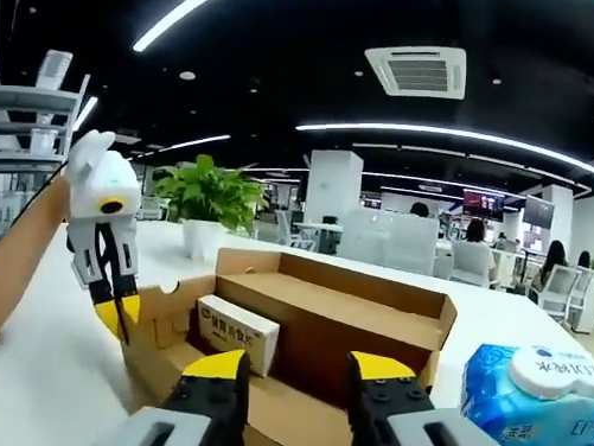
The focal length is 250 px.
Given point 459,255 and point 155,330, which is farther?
point 459,255

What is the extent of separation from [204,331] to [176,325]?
0.039m

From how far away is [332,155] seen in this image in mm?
5084

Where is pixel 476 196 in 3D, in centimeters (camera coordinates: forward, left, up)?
(261.3, -230.4, 38.9)

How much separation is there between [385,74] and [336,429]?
9.002 feet

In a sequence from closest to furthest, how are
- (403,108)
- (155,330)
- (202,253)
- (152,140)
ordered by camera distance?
(155,330) → (202,253) → (403,108) → (152,140)

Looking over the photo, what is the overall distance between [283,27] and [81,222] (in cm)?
250.7

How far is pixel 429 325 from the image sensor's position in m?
0.264

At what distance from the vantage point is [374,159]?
496.8 cm

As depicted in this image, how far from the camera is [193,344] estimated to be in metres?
0.286

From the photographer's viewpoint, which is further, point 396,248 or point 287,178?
point 287,178

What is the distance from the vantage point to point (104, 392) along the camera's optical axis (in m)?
0.150

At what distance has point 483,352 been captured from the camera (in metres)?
0.137

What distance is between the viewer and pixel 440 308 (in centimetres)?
30.3

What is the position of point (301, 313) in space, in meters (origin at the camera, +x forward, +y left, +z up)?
(0.257, -0.006, -0.097)

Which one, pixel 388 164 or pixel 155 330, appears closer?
pixel 155 330

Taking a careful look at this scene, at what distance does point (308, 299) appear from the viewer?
30.0 centimetres

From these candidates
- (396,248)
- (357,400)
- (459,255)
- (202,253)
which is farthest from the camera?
(459,255)

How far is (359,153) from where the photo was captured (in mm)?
5008

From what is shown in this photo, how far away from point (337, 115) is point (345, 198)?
74.98 inches

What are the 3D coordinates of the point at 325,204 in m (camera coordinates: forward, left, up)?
(5.120, -0.585, 0.380)

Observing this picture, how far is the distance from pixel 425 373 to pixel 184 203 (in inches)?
28.62

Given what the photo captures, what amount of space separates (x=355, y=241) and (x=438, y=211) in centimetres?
404.3
